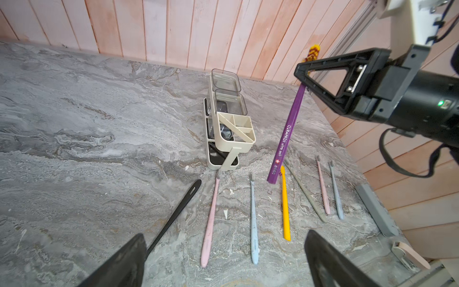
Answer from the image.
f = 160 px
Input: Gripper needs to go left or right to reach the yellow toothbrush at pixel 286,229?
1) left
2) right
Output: 2) right
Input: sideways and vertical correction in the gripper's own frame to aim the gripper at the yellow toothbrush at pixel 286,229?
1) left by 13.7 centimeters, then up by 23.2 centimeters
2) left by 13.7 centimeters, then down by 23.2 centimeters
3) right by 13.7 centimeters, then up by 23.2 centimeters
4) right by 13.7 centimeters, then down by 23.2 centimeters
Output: 4) right by 13.7 centimeters, then down by 23.2 centimeters
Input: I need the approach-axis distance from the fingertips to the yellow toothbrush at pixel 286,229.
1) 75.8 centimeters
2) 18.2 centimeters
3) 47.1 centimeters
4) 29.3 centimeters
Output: 2) 18.2 centimeters
